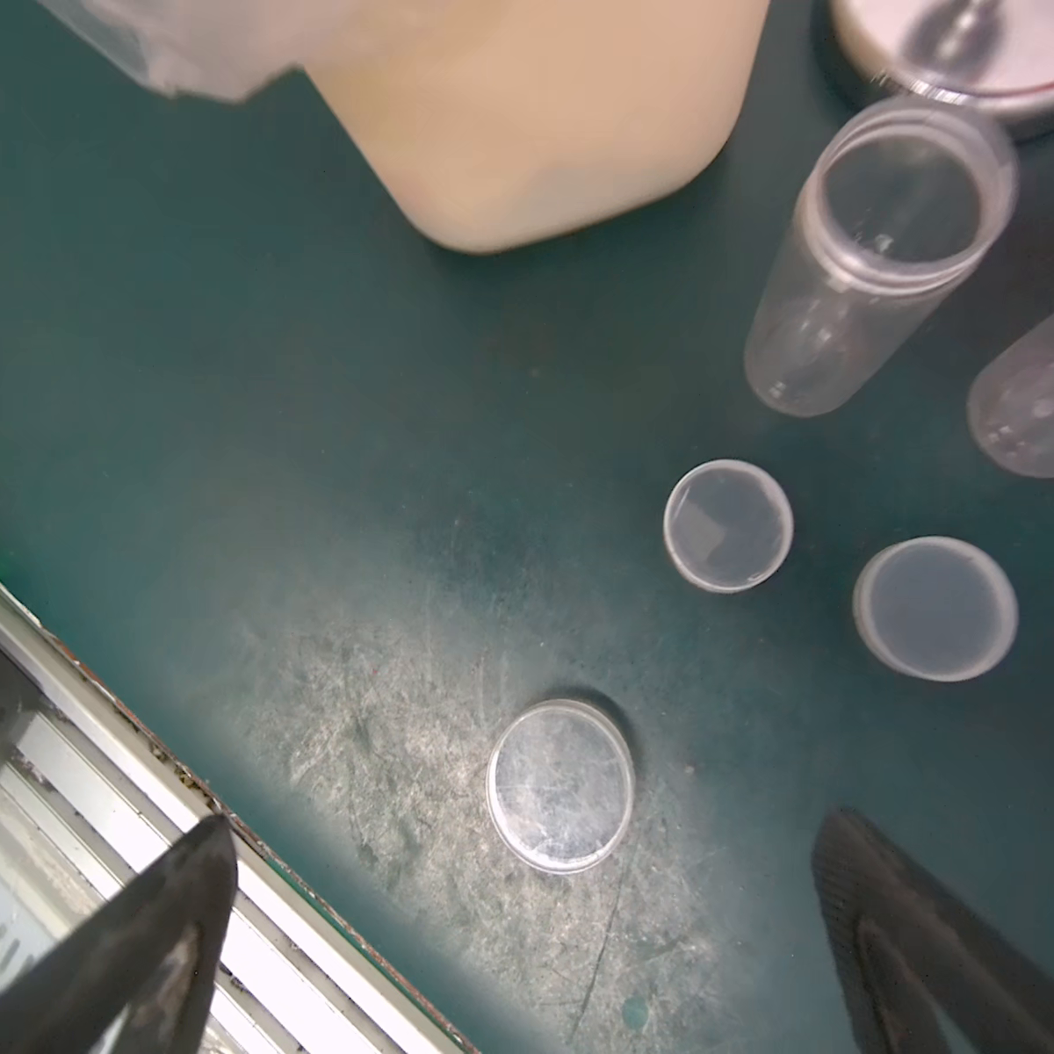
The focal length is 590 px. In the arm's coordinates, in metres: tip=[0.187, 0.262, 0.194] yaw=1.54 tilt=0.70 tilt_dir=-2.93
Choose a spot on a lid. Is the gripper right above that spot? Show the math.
Lid: at (562, 770)
Where the gripper would land: (601, 719)
Gap right in the picture: about -0.018 m
Gap up in the picture: about -0.022 m
Picture right, in the arm's axes = (cos(yaw), sin(yaw)) = (cos(1.54), sin(1.54)) = (0.031, 1.000)
Picture up, in the arm's axes = (-sin(yaw), cos(yaw)) = (-1.000, 0.031)
Move = gap right * picture right + gap up * picture up = -0.018 * (0.031, 1.000) + (-0.022) * (-1.000, 0.031) = (0.021, -0.019) m
Goal = tip + move = (0.187, 0.262) + (0.021, -0.019) = (0.208, 0.243) m
Distance to move = sqrt(0.021^2 + (-0.019)^2) = 0.028 m
Lined up (within 0.02 m)? 0.028 >= 0.02, so no
